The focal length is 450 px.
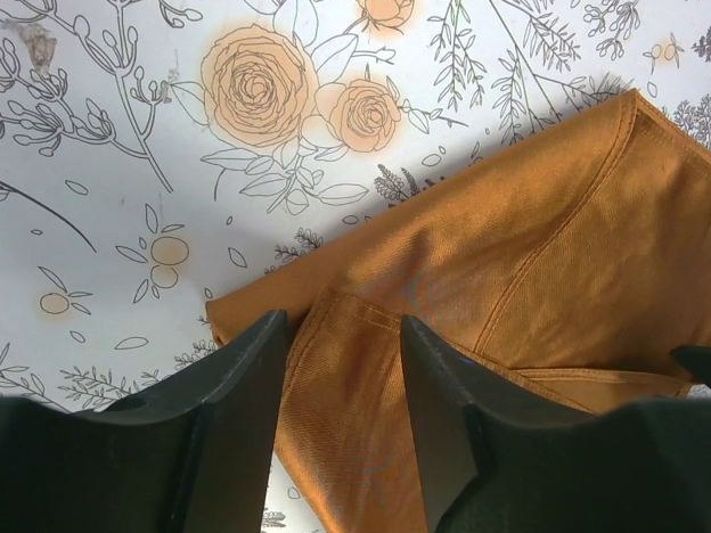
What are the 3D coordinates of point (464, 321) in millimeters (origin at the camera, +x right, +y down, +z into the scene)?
(52, 26, 215)

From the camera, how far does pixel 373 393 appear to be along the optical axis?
193 mm

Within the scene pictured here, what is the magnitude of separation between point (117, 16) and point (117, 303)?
3.69 inches

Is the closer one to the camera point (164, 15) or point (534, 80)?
point (164, 15)

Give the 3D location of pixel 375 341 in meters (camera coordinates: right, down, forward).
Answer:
(0.008, 0.031, 0.185)

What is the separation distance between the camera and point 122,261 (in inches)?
6.09

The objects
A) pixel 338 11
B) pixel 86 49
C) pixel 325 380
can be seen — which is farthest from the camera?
pixel 325 380

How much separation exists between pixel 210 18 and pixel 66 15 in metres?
0.04

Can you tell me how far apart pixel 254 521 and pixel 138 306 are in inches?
3.70

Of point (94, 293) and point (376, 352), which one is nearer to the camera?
point (94, 293)

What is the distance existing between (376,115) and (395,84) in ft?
0.04

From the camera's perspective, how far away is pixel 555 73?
0.19 meters

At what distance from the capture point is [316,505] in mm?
195

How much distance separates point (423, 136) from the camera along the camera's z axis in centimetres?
18.1

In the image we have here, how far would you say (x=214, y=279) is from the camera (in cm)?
16.9

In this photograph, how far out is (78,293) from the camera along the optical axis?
6.02 inches

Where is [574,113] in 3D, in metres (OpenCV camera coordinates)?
(0.100, -0.070, 0.204)

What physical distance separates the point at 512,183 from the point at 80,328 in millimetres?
171

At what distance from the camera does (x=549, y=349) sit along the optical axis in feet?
0.82

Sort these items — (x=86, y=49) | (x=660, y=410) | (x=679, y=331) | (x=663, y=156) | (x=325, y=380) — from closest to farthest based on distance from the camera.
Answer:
(x=660, y=410) < (x=86, y=49) < (x=325, y=380) < (x=663, y=156) < (x=679, y=331)

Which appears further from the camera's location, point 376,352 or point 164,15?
point 376,352

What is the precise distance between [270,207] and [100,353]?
0.273 ft

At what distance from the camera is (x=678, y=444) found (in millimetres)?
32
